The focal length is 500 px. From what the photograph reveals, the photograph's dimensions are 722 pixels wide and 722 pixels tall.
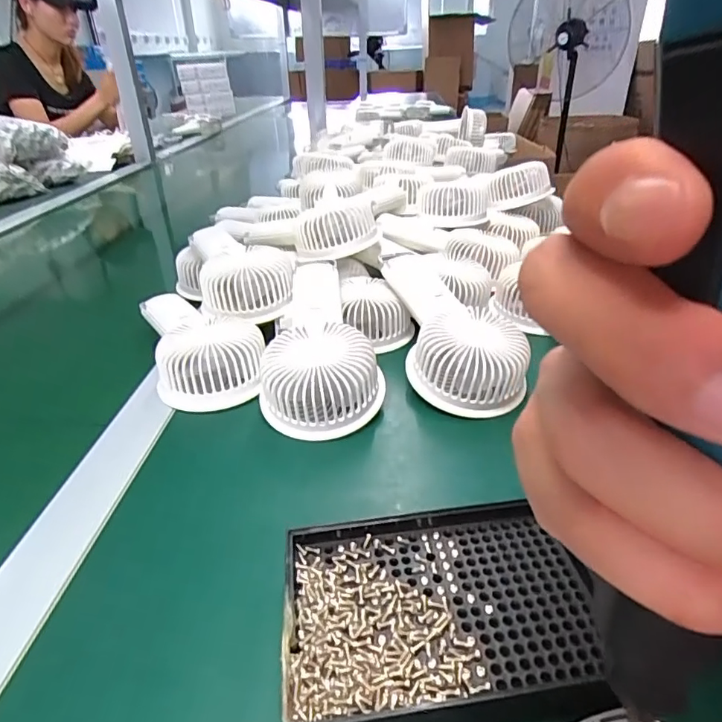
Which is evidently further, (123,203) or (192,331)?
(123,203)

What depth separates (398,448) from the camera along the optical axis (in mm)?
336

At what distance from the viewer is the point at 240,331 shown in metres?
0.407

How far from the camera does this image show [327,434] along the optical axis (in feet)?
1.124

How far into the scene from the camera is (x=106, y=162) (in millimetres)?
1148

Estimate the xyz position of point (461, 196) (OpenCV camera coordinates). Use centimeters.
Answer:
(11.4, -18.6, 57.2)

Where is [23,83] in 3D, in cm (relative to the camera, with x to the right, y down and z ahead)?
(-101.3, -83.2, 151.4)

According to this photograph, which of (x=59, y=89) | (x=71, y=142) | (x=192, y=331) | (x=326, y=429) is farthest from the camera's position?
(x=59, y=89)

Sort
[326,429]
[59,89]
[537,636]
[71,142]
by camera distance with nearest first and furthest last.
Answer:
[537,636] < [326,429] < [71,142] < [59,89]

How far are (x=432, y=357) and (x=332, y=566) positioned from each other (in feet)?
0.559

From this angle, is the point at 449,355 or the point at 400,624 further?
the point at 449,355

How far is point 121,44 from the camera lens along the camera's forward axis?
1071 mm

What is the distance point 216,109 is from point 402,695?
2.269 metres

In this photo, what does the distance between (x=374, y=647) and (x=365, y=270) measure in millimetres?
383

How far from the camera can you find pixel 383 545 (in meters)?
0.253

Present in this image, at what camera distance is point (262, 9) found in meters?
2.402

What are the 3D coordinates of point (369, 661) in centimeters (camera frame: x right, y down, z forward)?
(0.3, 12.0, 20.2)

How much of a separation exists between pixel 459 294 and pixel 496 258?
0.302 feet

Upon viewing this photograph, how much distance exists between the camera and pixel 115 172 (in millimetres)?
1158

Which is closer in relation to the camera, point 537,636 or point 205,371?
point 537,636

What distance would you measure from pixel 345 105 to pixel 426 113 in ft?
2.177

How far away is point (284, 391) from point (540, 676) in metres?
0.209

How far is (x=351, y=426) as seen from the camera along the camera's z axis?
0.345 m
